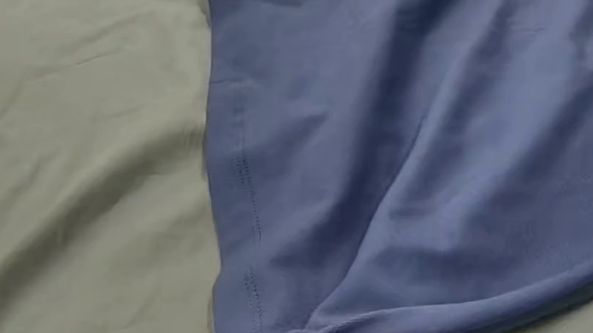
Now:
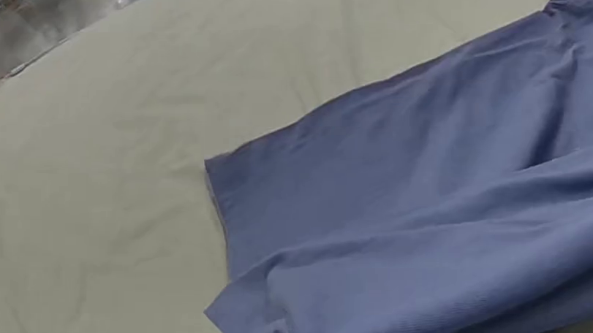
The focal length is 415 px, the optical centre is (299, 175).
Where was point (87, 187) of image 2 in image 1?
[51, 8]
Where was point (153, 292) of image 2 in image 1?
[91, 83]
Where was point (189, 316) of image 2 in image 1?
[122, 101]
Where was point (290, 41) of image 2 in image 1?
out of view
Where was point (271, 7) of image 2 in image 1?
out of view
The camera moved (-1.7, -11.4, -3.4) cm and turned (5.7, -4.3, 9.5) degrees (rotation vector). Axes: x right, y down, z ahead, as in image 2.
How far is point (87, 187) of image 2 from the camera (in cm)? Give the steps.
Match in image 1: (51, 8)
Lens distortion: too large to triangulate
Depth by eye ≈ 45.5 cm
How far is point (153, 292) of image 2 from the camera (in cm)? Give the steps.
Match in image 1: (91, 83)
Lens distortion: too large to triangulate
Depth by eye ≈ 32.9 cm
